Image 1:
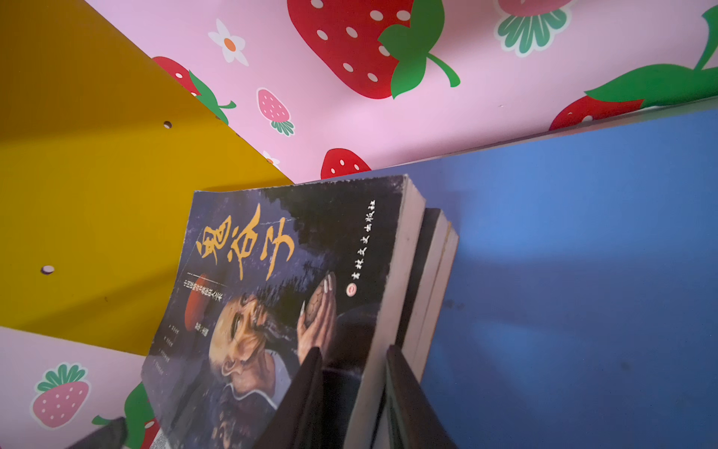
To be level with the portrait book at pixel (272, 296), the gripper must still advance 0.036 m.
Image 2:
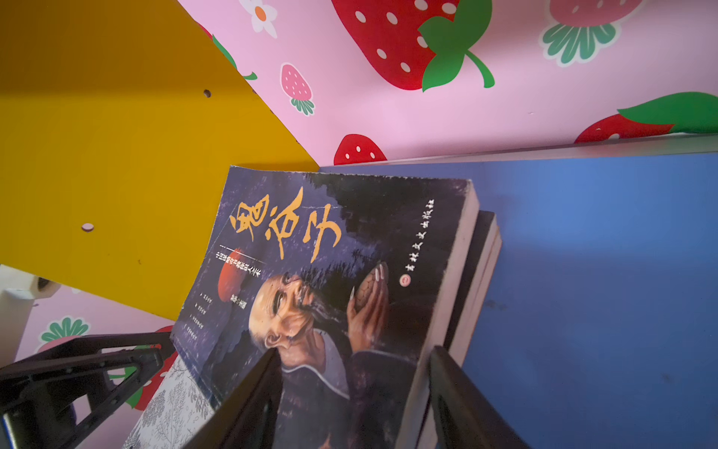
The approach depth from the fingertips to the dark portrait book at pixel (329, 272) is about 0.037 m.
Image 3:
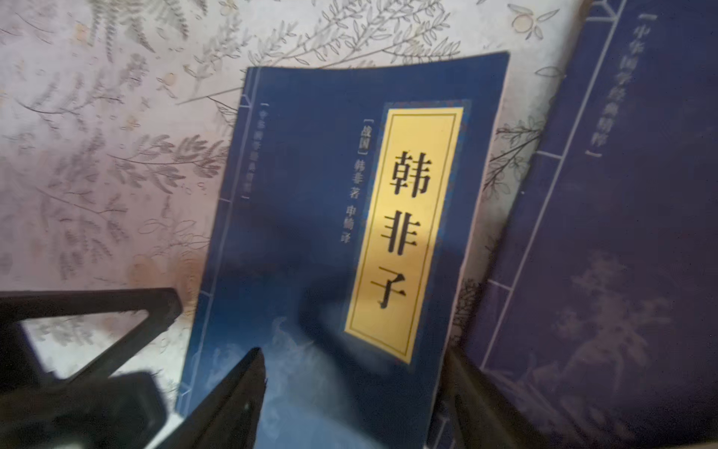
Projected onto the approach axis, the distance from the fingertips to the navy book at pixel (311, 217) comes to 0.050 m.
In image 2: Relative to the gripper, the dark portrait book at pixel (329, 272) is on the left.
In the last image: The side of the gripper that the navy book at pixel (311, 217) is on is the left.
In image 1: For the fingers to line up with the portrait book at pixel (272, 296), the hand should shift 0.040 m to the left.
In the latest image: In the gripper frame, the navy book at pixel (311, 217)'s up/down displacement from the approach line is 0.032 m up.
